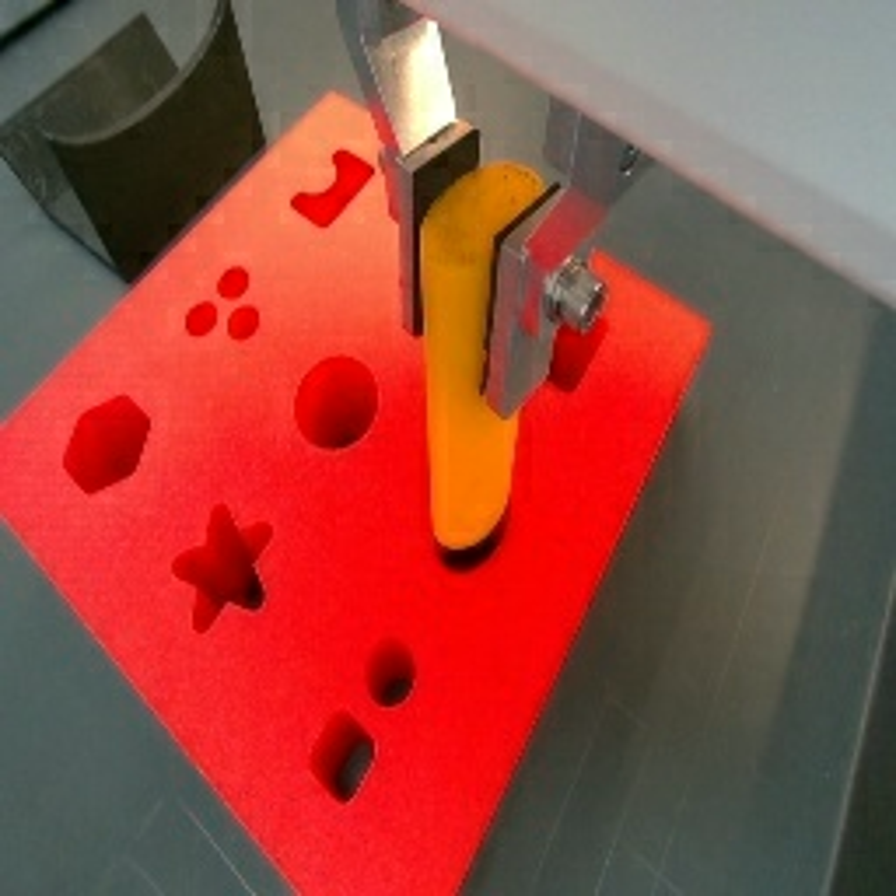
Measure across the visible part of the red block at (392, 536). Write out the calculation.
Real size ≈ 22.8 cm
Endpoints: (78, 350), (568, 641)
Size in the image = √((568 − 78)² + (641 − 350)²) = 570 px
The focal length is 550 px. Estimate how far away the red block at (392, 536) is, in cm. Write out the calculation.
Distance from the camera = focal length × real size / size in the image = 550 × 22.8 / 570 = 22.0 cm
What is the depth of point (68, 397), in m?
0.234
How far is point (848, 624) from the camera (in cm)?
23.9
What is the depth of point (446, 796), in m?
0.173
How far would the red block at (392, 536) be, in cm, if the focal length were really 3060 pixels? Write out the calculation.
Distance from the camera = focal length × real size / size in the image = 3060 × 22.8 / 570 = 122.4 cm
